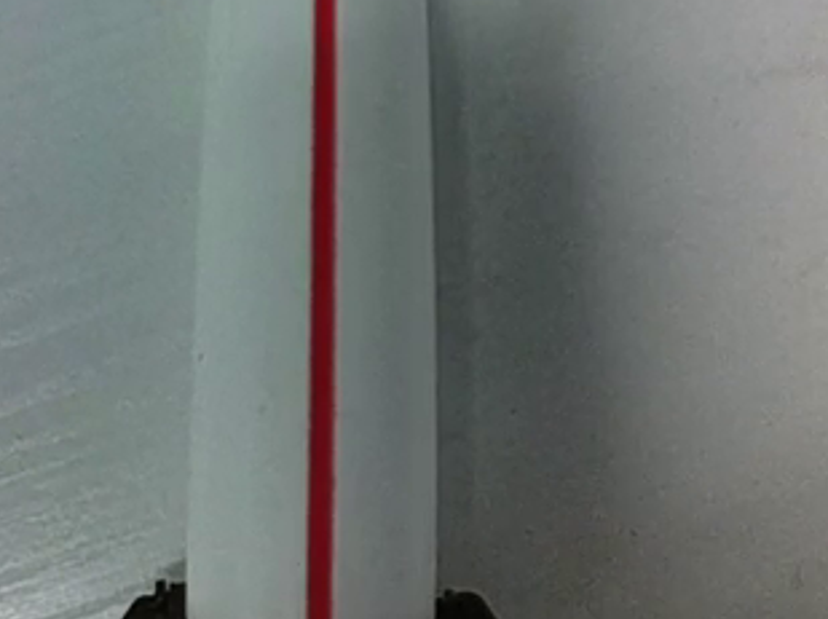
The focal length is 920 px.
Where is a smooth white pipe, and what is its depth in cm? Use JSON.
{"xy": [312, 612], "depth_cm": 8.8}
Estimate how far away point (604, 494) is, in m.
0.10
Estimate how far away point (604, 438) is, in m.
0.10
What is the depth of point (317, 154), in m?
0.11
